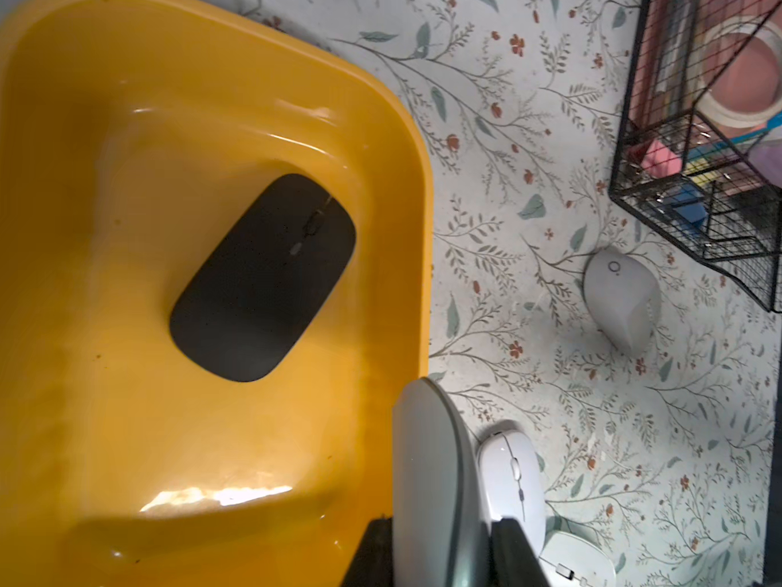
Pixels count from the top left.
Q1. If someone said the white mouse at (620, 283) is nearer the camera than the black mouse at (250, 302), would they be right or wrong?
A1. Wrong.

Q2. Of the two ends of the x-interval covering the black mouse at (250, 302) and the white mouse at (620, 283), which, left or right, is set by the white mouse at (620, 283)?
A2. Right.

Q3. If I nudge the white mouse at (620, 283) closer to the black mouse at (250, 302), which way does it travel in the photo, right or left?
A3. Left.

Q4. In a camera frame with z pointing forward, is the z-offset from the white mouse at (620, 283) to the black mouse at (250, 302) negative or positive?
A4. Negative.

